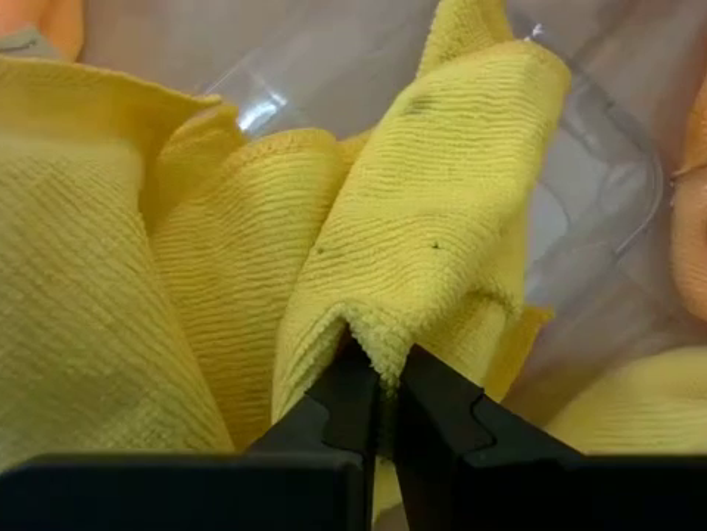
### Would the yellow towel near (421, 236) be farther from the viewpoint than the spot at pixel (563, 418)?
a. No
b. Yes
a. No

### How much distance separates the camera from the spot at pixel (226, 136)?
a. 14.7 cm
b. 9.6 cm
a. 14.7 cm

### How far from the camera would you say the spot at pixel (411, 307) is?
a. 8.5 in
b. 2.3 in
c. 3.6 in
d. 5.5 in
c. 3.6 in

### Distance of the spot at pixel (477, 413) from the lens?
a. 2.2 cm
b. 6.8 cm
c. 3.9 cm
b. 6.8 cm

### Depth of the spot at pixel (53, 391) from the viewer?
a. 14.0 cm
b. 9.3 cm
b. 9.3 cm

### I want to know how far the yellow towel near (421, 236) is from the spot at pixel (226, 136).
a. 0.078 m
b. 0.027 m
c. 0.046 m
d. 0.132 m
a. 0.078 m

